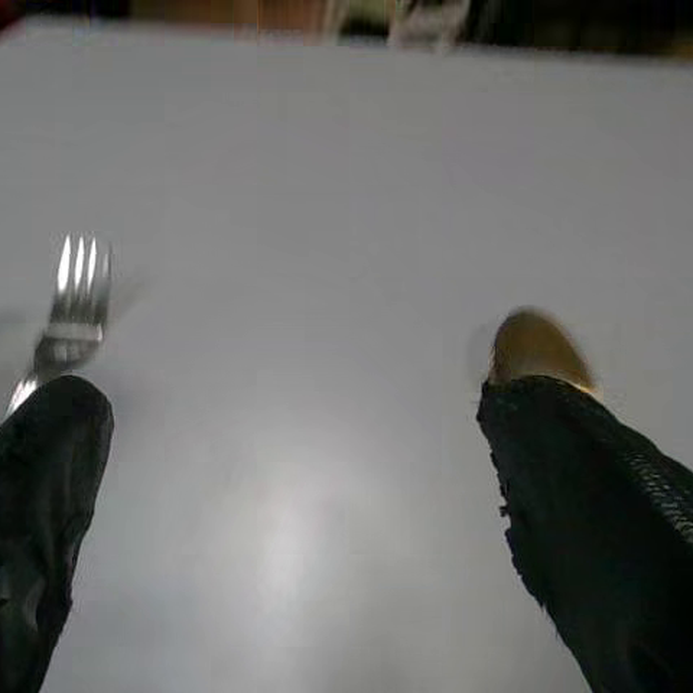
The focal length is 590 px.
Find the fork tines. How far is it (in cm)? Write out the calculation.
Location: (77, 293)
Opposite edges: (58, 277), (110, 285)
Span in the image = sqrt((110 - 58)**2 + (285 - 277)**2) = 53 px
Real span ~ 2.2 cm
Depth = focal length * real span / span in the image = 590 * 2.2 / 53 = 24.5 cm
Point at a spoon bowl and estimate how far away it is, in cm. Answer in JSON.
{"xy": [534, 348], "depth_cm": 23.1}
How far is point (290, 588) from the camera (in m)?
0.17
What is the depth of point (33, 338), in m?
0.24
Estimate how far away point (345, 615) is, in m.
0.16
